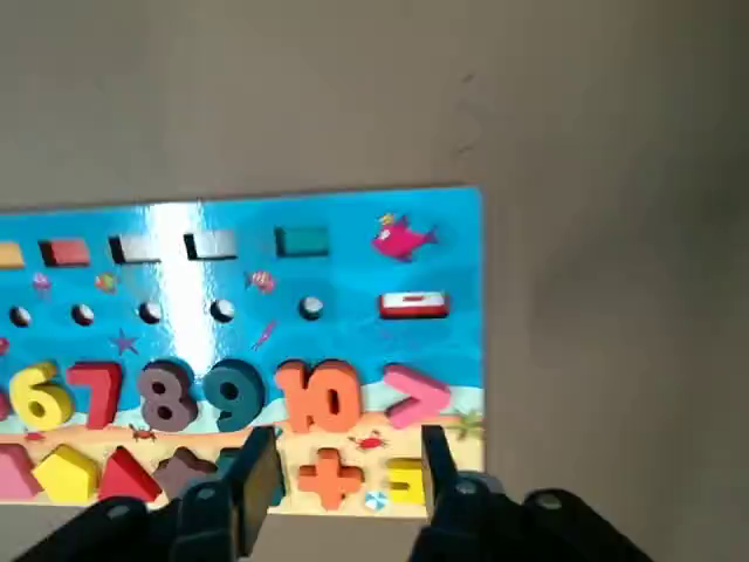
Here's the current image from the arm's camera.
To push the small red block at [125, 479] toward the gripper, which side of it should your hand go on, right or left, as seen from the camera? -> Left
Suppose the tiny pink plastic block at [21, 482] gets nudged to the right in the picture; would it end up more centred? -> Yes
